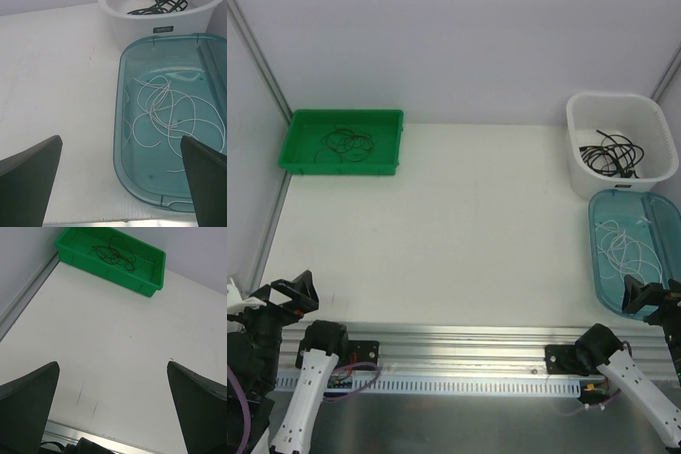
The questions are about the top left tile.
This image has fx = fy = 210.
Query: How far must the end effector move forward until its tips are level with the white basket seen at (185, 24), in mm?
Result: 359 millimetres
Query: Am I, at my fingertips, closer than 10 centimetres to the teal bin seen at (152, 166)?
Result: no
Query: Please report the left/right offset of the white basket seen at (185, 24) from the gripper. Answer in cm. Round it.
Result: right by 14 centimetres
